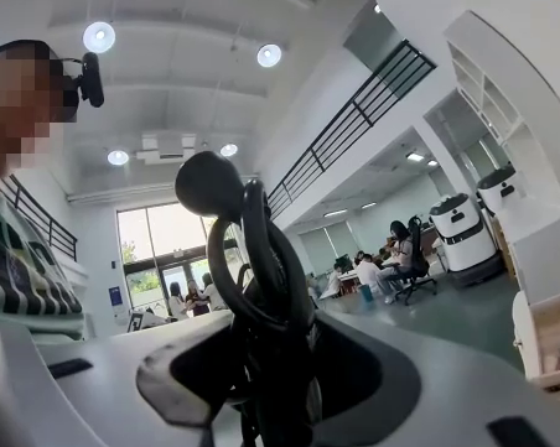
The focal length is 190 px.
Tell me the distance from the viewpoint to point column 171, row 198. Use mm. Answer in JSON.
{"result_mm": 5642}
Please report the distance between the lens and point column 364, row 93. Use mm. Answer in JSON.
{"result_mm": 3078}
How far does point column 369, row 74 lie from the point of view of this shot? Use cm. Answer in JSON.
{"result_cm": 290.1}
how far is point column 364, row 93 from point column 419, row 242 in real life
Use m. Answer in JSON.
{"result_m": 2.945}
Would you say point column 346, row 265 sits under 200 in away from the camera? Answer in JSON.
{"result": false}
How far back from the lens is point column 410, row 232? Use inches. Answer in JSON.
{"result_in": 87.8}
